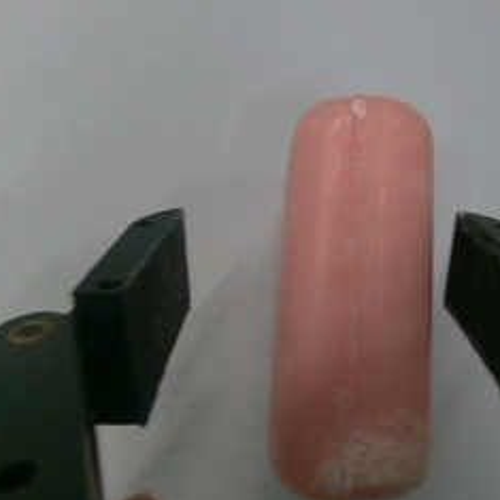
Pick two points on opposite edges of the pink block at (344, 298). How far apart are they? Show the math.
True span: about 2.9 cm
Opposite edges: (279, 297), (430, 300)
Apparent span = sqrt((430 - 279)^2 + (300 - 297)^2) = 151 px
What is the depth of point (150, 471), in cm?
12.5
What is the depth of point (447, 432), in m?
0.129
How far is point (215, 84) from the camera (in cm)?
14.9
